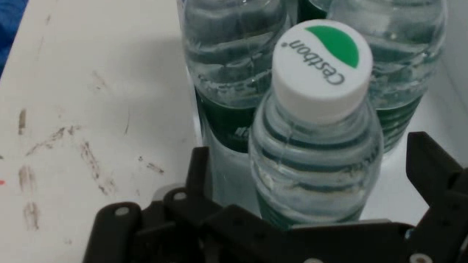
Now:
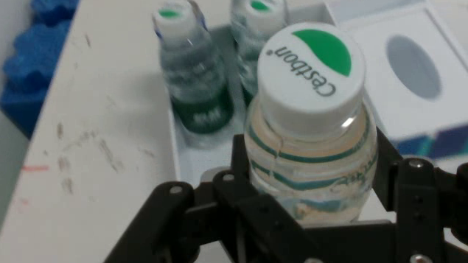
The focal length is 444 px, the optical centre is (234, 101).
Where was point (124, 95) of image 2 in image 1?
[118, 70]
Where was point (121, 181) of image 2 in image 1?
hidden
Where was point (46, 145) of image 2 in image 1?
[0, 145]
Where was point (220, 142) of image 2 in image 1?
hidden
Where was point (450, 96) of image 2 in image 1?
out of view
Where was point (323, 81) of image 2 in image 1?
moved
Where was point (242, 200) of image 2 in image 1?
on the gripper
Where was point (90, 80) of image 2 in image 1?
[68, 44]
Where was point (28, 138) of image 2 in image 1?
out of view
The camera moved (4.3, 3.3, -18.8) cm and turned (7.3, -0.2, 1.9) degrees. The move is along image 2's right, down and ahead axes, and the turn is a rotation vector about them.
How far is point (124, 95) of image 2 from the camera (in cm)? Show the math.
In image 1: (118, 70)
Lens distortion: small
Corrected for the turn = (118, 70) rotated by (-7.3, 0.2, -1.9) degrees = (120, 130)
Parallax in y = 130 - 95 = 35 px
Pixels from centre = 130 - 101 = 29 px
Depth = (focal length · move down - pixels from centre · move ahead) / parallax = (444 · 3.3 - 29 · (-18.8)) / 35 = (1465.2 - (-545.2)) / 35 = 2010.4 / 35 = 57.4 cm
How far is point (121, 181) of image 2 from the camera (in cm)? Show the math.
In image 1: hidden, so can't triangulate
Depth by eye ≈ 49.4 cm
